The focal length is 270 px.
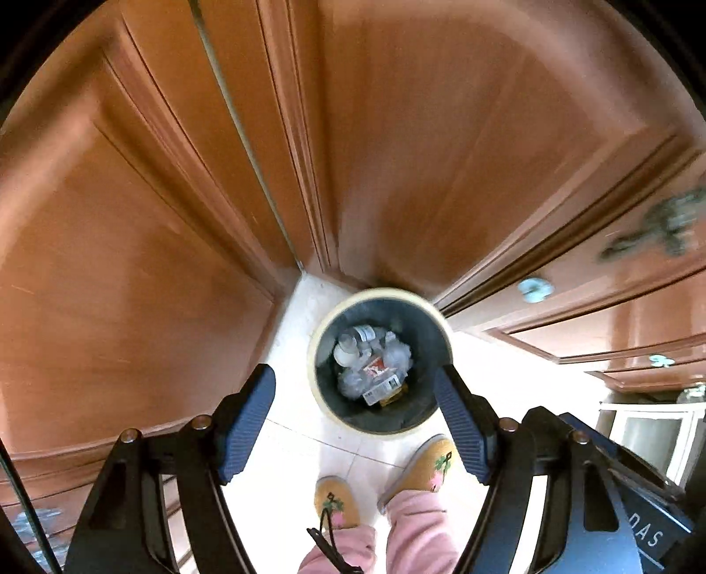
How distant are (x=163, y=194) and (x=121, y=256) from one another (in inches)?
2.50

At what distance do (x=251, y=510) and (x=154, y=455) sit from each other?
726 mm

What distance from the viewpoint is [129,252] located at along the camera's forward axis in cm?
16.0

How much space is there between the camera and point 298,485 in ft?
1.82

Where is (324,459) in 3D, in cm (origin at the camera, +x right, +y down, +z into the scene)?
(-6.4, 38.4, 57.2)

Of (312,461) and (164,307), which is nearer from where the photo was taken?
(164,307)

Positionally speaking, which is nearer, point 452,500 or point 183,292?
point 183,292

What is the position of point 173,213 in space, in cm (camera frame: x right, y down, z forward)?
(-16.0, -7.7, 19.8)

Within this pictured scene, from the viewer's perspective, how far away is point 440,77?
0.10 m

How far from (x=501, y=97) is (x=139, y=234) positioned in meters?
0.26

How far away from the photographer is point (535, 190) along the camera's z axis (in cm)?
14.3

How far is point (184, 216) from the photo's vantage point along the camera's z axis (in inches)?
8.43

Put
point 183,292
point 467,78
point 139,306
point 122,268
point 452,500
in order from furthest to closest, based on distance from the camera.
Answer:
point 452,500
point 183,292
point 139,306
point 122,268
point 467,78

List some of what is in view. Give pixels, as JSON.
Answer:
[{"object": "bin", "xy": [324, 405]}, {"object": "clear bottle", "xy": [362, 335]}]

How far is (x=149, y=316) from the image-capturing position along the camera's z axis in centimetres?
20.6

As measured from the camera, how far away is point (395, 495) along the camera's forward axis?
511 millimetres

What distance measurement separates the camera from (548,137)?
0.10m

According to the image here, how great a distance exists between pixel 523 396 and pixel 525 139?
653 millimetres
